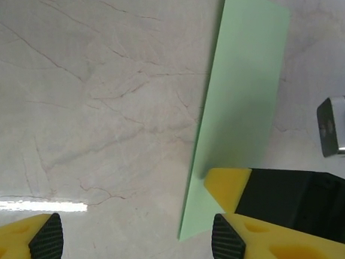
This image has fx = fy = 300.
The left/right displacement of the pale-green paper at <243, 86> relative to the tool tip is 3.6 in to the right.
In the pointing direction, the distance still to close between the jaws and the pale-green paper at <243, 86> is 6.4 in.
